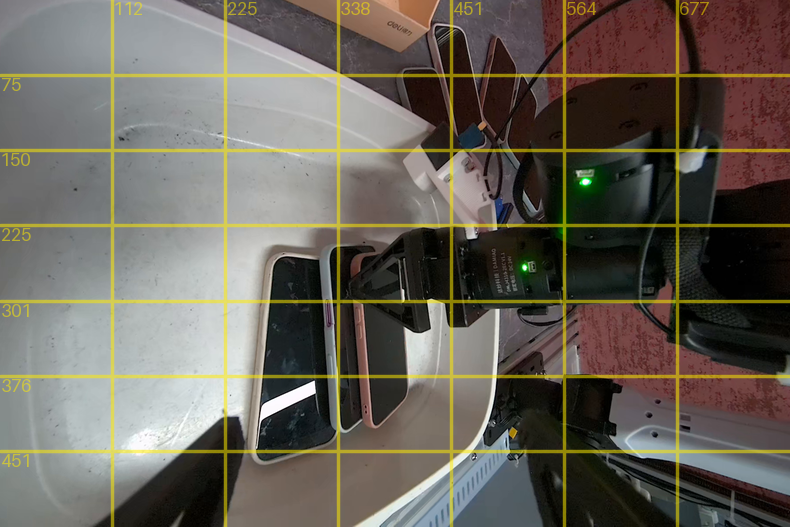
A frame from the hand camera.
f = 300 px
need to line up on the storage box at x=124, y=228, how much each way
Shift it 161 millimetres to the left and 23 millimetres up.
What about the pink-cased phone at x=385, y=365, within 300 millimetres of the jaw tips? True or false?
true
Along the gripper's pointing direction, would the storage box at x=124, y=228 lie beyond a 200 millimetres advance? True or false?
false
